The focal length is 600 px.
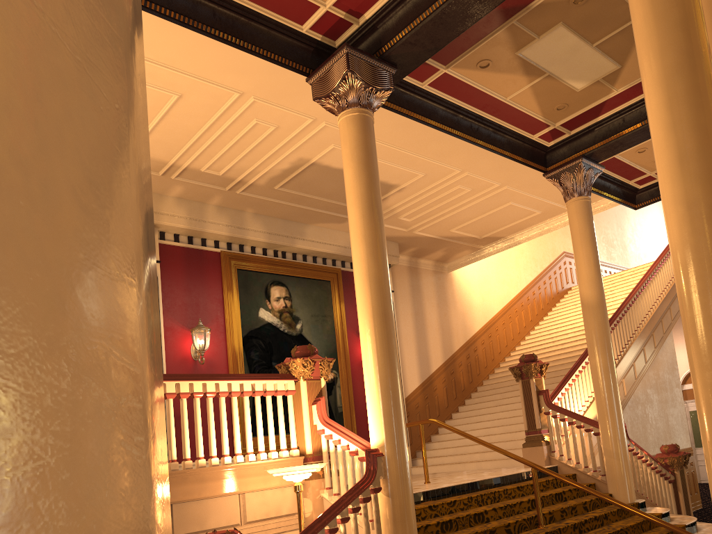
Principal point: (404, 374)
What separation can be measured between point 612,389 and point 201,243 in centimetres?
692

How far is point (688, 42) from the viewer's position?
3.12 m

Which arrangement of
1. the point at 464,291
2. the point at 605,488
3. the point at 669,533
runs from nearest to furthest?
the point at 669,533, the point at 605,488, the point at 464,291

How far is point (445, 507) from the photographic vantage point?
22.9ft

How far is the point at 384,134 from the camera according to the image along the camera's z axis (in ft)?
27.1

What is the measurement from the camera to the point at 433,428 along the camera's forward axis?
43.7 ft

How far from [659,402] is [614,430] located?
4.86 metres

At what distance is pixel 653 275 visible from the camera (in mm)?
13326

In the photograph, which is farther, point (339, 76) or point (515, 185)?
point (515, 185)

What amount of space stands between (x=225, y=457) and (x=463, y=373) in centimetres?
908

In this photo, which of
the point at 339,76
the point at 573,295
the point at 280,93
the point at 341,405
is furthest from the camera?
the point at 573,295

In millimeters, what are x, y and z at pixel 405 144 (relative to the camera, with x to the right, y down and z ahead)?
(-16, -3273, 8585)

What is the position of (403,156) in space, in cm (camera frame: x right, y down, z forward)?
(-4, -322, 894)

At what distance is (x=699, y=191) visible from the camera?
304 centimetres

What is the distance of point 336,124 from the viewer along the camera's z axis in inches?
309

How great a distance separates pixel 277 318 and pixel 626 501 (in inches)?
255

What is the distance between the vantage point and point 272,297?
10701 millimetres

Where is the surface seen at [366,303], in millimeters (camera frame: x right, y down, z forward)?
(-356, -671, 5696)

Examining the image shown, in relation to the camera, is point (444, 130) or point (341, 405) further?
point (341, 405)

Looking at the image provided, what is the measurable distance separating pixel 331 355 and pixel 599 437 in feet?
16.8

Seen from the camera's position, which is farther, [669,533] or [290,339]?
[290,339]

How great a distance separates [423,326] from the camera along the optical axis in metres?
13.6

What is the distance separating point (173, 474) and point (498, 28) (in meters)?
5.41
